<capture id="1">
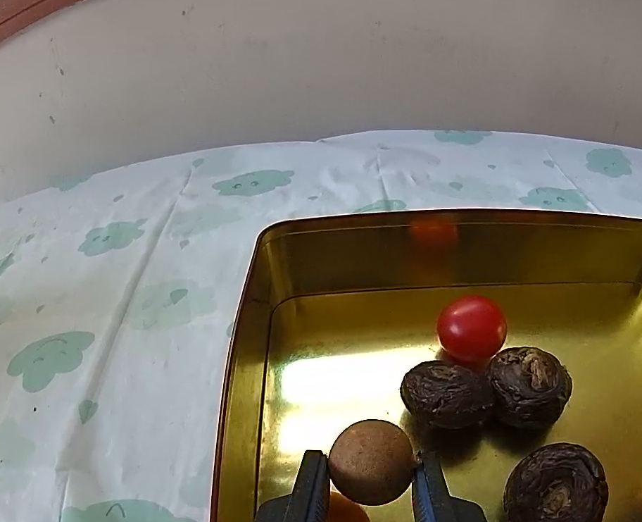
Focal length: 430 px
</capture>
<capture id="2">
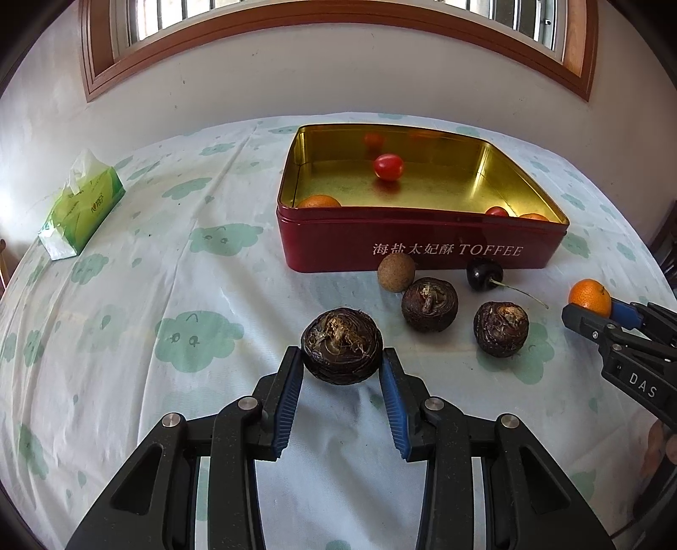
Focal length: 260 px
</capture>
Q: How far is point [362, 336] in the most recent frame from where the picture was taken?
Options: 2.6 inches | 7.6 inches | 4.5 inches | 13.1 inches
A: 4.5 inches
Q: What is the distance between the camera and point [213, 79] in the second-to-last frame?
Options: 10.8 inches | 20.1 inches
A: 20.1 inches
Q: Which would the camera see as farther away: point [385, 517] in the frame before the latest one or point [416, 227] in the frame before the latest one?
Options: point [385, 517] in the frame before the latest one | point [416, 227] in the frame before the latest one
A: point [416, 227] in the frame before the latest one
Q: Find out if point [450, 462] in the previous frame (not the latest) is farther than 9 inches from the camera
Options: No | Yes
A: No
